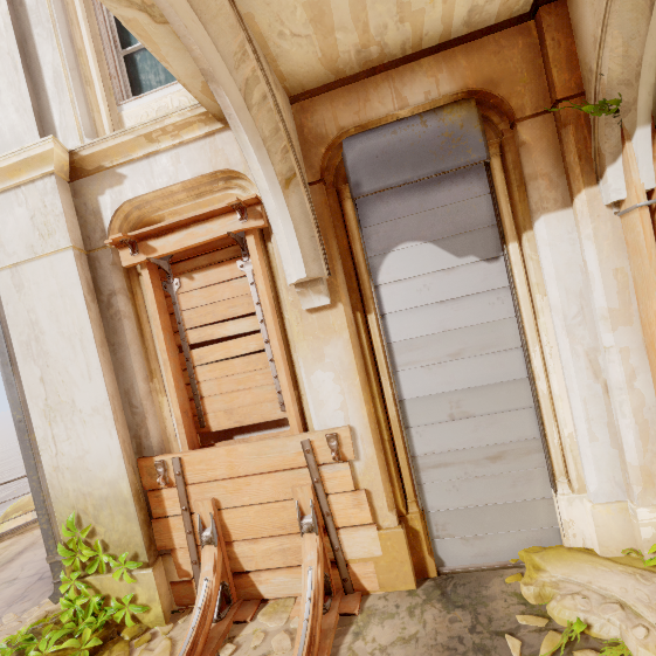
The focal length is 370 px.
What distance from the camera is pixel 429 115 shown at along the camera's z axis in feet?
10.9

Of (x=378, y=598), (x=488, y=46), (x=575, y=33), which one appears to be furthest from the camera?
(x=378, y=598)

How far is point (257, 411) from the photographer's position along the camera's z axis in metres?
3.83

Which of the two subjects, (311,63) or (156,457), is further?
(156,457)

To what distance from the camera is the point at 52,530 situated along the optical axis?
4.10 meters

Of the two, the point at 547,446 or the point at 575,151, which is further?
the point at 547,446

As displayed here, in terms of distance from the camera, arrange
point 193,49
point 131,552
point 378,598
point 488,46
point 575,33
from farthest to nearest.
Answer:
point 131,552 → point 378,598 → point 488,46 → point 575,33 → point 193,49

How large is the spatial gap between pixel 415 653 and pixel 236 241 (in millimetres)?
3725

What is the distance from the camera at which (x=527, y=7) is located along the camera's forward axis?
2.95m

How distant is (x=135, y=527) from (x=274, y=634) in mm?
1673

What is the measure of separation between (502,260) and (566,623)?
284 centimetres

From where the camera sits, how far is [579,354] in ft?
9.83

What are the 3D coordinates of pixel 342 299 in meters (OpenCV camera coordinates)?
(0.13, -0.25, 3.42)

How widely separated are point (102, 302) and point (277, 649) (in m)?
3.61

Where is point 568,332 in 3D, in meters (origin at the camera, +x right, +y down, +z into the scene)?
(1.99, 0.04, 3.01)

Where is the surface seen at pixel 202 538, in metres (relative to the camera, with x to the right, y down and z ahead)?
(-1.21, 2.05, 3.58)

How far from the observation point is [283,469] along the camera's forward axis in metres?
3.78

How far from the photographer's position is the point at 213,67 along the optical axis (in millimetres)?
2352

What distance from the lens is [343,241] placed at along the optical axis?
3.50m

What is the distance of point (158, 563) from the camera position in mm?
3758

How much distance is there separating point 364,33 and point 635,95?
75.7 inches

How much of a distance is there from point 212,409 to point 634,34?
442 cm
